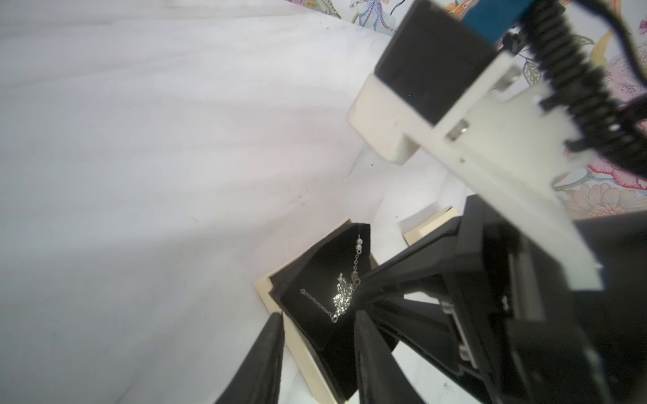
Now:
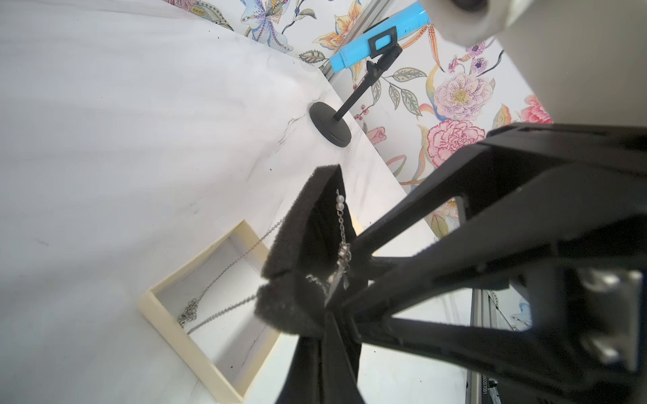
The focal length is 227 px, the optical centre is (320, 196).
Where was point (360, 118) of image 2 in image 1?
hidden
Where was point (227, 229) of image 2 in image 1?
[329, 225]
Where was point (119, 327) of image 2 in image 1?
[241, 304]
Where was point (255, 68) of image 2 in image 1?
[360, 55]
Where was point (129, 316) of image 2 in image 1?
[248, 296]
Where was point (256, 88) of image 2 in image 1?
[360, 76]
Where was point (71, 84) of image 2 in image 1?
[216, 85]
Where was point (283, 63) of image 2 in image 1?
hidden
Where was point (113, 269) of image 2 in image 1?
[239, 250]
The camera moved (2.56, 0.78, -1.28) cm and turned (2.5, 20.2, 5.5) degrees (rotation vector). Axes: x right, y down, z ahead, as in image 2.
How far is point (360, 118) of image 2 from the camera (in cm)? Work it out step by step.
Same point in image 1: hidden, so can't triangulate
Estimated depth ≈ 72.4 cm
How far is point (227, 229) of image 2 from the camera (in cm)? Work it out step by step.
Same point in image 1: (329, 225)
Lens distortion: small
Without the rotation = (329, 225) rotated by (-2.5, -20.2, -5.5) degrees = (250, 240)
Shift in x = 250 − 227 = 23 px
Pixels from centre = 250 − 320 = -70 px
Depth = (focal length × move right − pixels from centre × move ahead) / shift = (227 × 2.56 − (-70) × (-1.28)) / 23 = (581.12 − 89.6) / 23 = 491.52 / 23 = 21.4 cm
